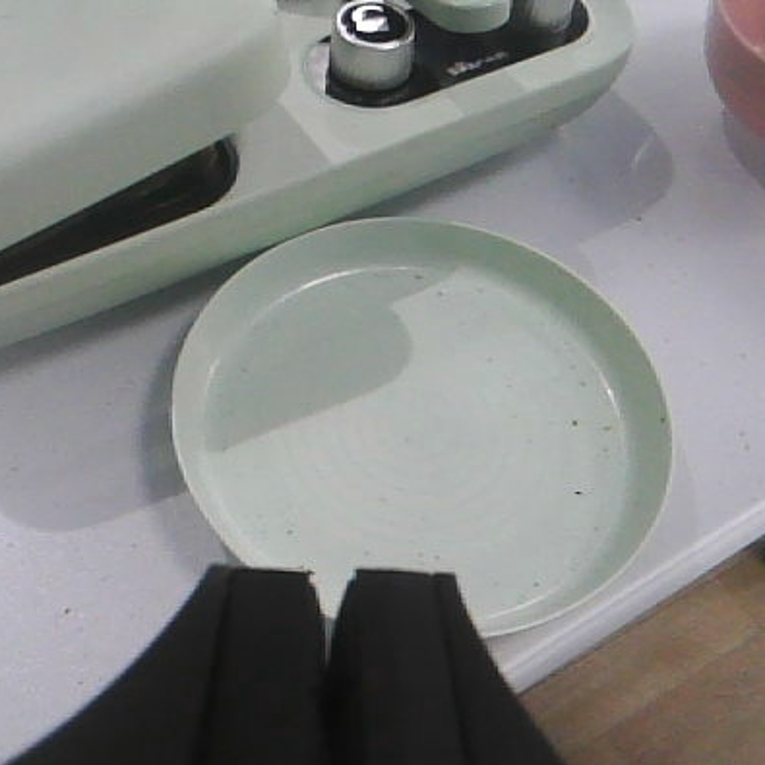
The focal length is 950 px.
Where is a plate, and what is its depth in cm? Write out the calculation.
Position in the image: (411, 396)
Endpoints: (172, 392), (670, 453)
Span in pixels = √((670 − 172)² + (453 − 392)²) = 502 px
Real span ≈ 18.3 cm
Distance = focal length × real span / span in pixels = 950 × 18.3 / 502 = 34.6 cm
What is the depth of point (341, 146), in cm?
36.7
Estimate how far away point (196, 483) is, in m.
0.329
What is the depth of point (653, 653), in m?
1.139
